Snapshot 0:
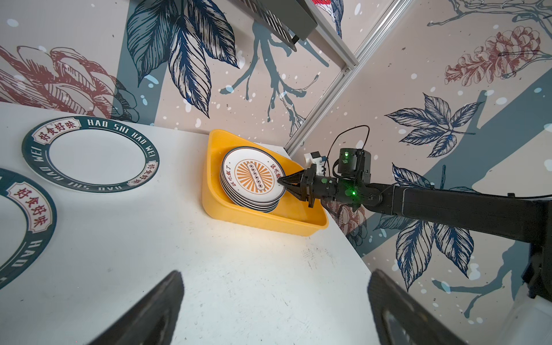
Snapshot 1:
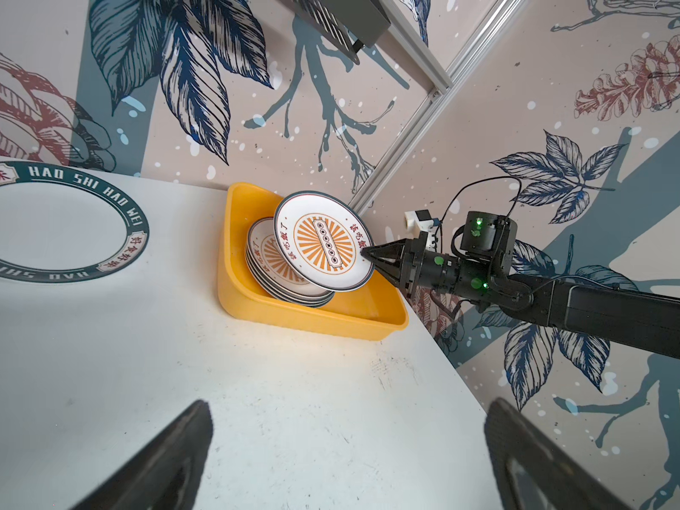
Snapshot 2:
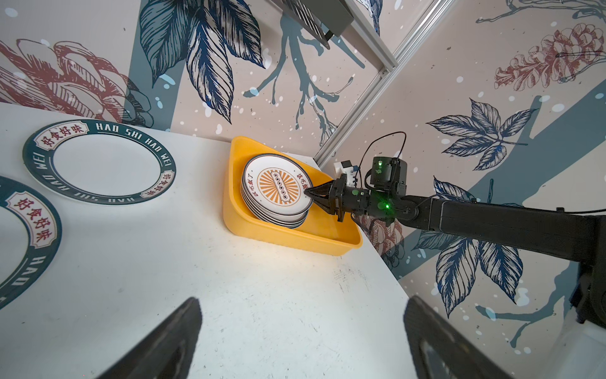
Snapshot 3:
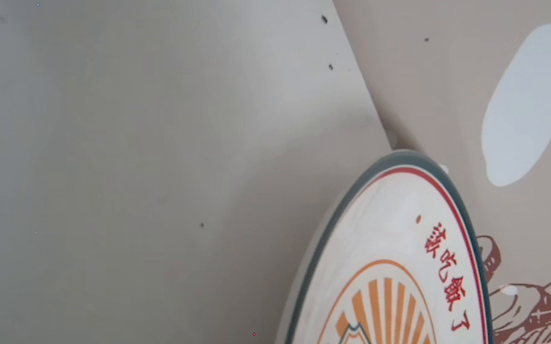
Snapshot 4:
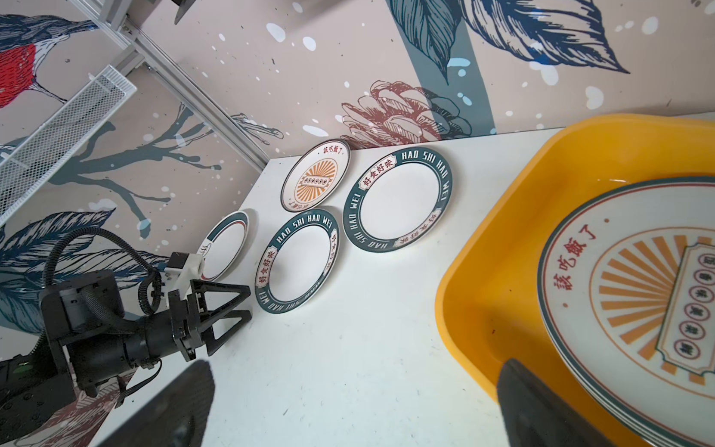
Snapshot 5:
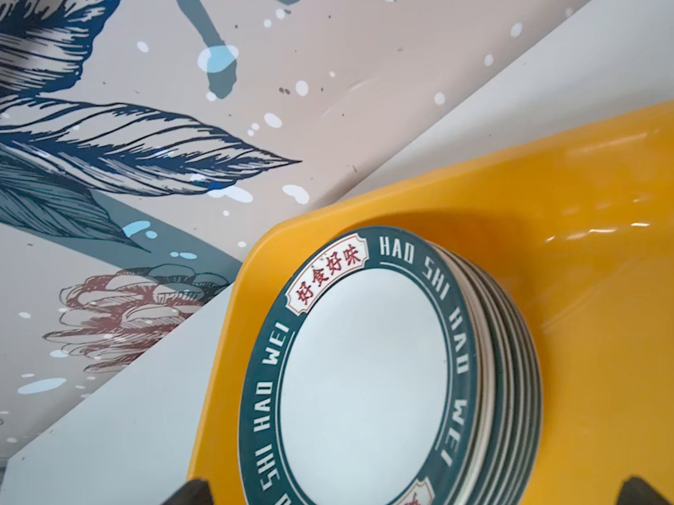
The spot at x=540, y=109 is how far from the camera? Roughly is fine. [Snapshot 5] 28cm
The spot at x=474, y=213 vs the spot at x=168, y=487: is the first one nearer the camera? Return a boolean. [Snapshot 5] true
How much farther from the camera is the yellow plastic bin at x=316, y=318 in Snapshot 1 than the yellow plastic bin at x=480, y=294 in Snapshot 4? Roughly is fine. 14cm
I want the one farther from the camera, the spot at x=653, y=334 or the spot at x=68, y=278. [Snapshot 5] the spot at x=68, y=278
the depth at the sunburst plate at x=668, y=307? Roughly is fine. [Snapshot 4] 21cm
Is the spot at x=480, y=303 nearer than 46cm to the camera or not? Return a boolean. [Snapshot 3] true
